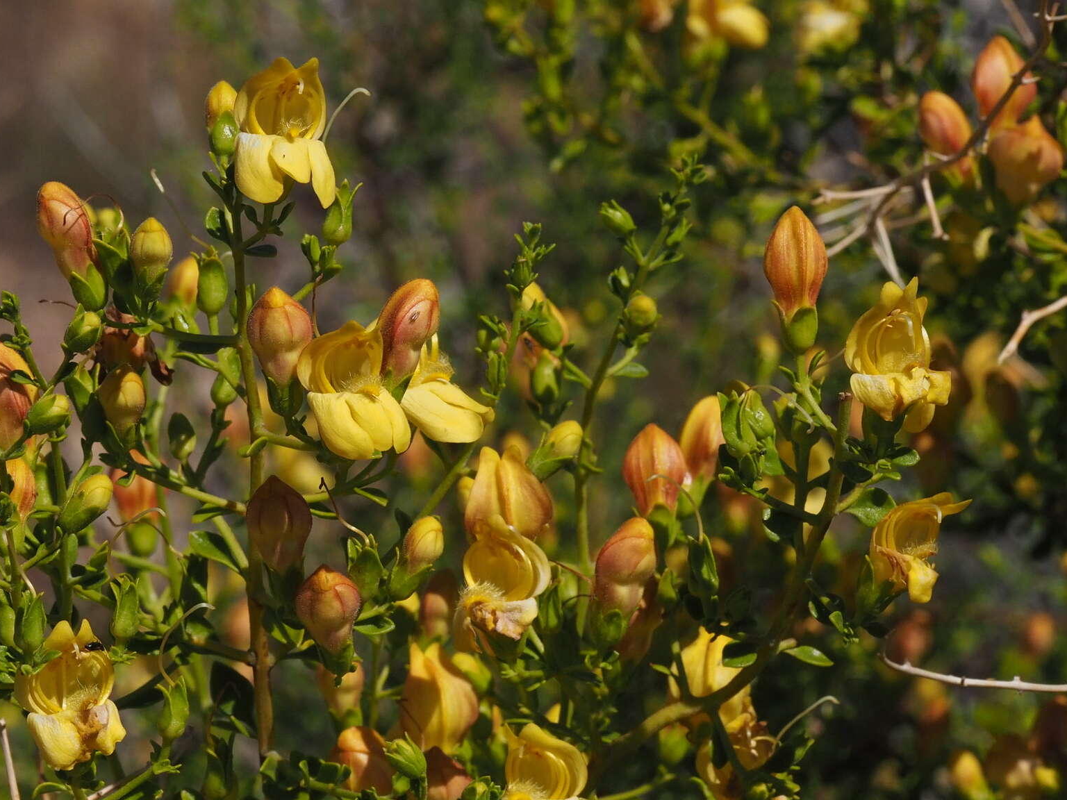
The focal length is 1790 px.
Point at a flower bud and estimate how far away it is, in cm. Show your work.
Pixel: (796, 276)
Edge pixels: (792, 207), (799, 352)
Span in pixels = √((799 - 792)² + (352 - 207)²) = 145 px
Actual span ≈ 1.8 cm
Distance = focal length × actual span / span in pixels = 1790 × 1.8 / 145 = 22.2 cm
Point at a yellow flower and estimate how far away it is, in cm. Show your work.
Pixel: (896, 359)
Edge pixels: (883, 285), (910, 432)
Span in pixels = √((910 - 883)² + (432 - 285)²) = 149 px
Actual span ≈ 1.7 cm
Distance = focal length × actual span / span in pixels = 1790 × 1.7 / 149 = 20.4 cm
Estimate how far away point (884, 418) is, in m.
0.21
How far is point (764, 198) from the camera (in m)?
0.33
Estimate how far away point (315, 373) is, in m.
0.21
